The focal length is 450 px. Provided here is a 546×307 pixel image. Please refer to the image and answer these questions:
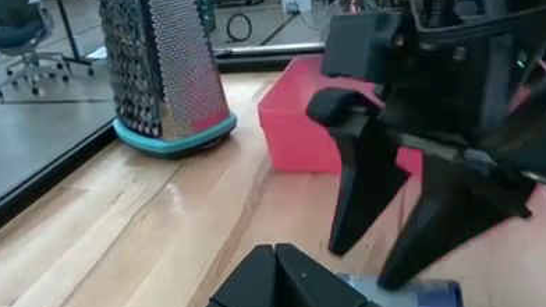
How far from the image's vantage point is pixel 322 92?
1.071ft

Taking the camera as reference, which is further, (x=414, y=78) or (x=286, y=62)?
(x=286, y=62)

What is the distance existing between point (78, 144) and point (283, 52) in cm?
41.1

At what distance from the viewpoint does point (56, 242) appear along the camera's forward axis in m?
0.376

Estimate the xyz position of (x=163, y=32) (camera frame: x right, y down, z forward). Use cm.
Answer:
(-11.0, -12.0, 45.0)

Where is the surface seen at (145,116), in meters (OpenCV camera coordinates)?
(-0.142, -0.041, 0.494)

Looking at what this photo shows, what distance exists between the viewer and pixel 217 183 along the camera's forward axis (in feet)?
1.446

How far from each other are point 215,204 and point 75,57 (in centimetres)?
442.0

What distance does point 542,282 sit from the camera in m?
0.288

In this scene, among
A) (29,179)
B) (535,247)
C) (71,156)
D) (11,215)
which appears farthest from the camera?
(71,156)

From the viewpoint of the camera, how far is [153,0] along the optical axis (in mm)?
437

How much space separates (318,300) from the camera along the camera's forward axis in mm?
75

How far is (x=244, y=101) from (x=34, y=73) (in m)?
4.448

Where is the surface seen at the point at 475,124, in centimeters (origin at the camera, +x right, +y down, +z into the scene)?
(10.2, -1.4, 23.9)

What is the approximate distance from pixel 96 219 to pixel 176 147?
120 mm

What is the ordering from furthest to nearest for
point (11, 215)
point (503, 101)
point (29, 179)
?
point (29, 179)
point (11, 215)
point (503, 101)

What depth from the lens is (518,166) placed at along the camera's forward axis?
0.192 m

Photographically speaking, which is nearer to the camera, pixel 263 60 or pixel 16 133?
pixel 263 60

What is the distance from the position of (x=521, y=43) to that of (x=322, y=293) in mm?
218

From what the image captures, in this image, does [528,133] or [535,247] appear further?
[535,247]

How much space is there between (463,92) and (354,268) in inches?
5.48

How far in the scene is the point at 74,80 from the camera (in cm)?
436.6

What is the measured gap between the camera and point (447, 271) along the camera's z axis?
30.4cm
